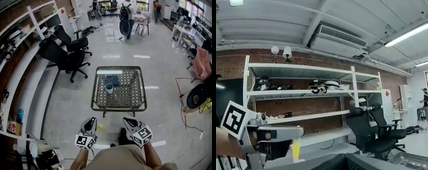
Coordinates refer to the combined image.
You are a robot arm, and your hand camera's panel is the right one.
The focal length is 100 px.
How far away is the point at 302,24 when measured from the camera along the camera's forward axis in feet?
7.132

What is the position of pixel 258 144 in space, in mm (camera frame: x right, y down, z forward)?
(-151, 125, 198)

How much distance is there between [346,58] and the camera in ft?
9.586

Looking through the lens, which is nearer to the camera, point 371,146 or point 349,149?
point 371,146

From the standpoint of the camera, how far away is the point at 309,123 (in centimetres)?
221.3

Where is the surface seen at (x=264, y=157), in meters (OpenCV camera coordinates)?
(-0.143, 0.155, 0.191)

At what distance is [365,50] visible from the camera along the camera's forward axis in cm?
310.9

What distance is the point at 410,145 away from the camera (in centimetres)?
149.5

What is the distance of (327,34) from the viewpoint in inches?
82.20

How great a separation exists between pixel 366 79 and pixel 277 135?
297.5cm

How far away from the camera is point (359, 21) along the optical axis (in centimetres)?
201.7

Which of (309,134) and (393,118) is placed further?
(393,118)

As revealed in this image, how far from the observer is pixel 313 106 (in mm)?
2339

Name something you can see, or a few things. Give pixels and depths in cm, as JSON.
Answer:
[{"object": "yellow brush", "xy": [295, 148], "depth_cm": 22.1}]

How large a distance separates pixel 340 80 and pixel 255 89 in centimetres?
191.3

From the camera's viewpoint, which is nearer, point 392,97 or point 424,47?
point 424,47

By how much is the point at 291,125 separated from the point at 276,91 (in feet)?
2.994

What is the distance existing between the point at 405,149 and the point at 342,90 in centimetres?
192.3
